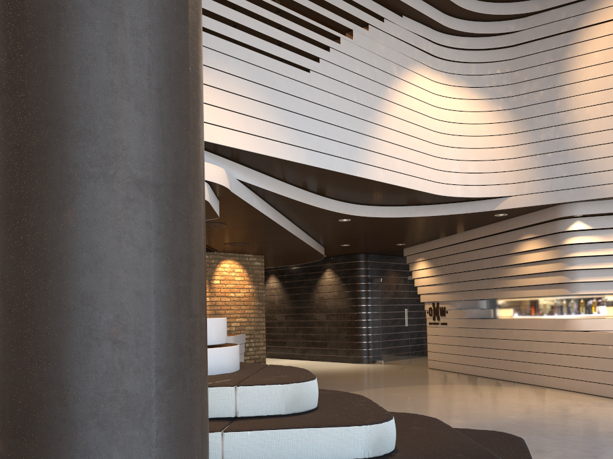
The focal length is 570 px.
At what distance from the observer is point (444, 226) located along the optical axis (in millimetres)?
9882

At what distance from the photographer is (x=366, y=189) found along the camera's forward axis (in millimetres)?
7656

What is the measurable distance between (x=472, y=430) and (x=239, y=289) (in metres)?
8.06

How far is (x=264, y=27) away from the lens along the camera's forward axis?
6.10 meters

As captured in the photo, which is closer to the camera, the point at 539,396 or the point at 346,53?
the point at 346,53

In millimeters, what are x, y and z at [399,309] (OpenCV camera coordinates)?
(2201, 1895, 13312)

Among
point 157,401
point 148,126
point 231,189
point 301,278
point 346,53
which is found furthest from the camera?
point 301,278

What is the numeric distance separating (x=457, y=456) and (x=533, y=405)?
202 inches

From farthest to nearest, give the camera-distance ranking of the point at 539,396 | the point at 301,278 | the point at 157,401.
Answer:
the point at 301,278, the point at 539,396, the point at 157,401

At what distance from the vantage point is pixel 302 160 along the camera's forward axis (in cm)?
625

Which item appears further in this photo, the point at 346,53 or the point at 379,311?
the point at 379,311

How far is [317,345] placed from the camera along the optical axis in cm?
1462

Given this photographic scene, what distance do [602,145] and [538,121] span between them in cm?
92

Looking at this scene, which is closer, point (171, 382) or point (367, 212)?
point (171, 382)

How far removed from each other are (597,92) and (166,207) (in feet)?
27.1

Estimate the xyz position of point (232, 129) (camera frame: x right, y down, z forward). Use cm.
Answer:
(-72, -96, 565)

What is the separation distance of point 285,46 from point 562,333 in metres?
5.89

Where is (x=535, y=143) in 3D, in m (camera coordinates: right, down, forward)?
(3.22, -1.20, 8.18)

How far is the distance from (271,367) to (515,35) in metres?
6.80

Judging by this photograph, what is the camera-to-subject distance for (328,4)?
697cm

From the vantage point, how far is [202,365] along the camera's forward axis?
96 cm

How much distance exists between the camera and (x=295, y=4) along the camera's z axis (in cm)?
659

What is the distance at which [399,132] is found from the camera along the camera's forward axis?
24.8 feet
